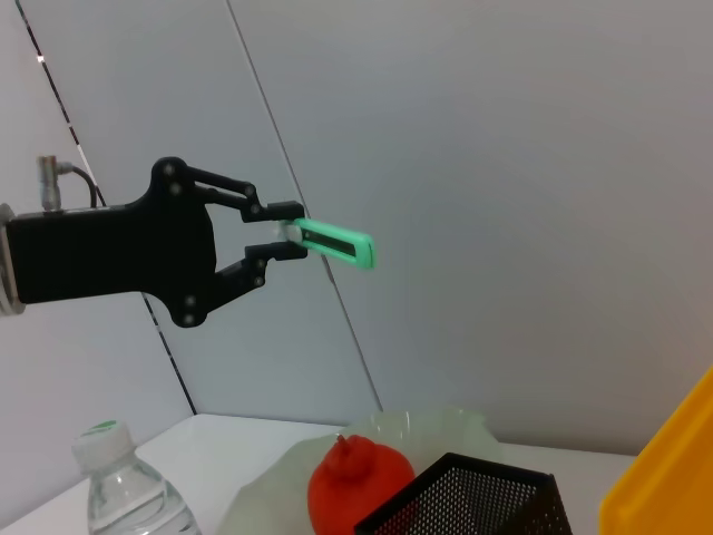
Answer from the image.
The fruit plate at pixel column 440, row 434 appears at a camera distance of 55 cm.
The point at column 647, row 438 appears at a camera distance of 50 cm.
The point at column 602, row 69 appears at a camera distance of 43 cm.
The point at column 667, row 385 appears at a camera distance of 48 cm.
The point at column 586, row 118 appears at a camera distance of 45 cm.
The point at column 97, row 443 appears at a camera distance of 39 cm.
The scene depth at the point at column 228, row 25 is 65 cm.
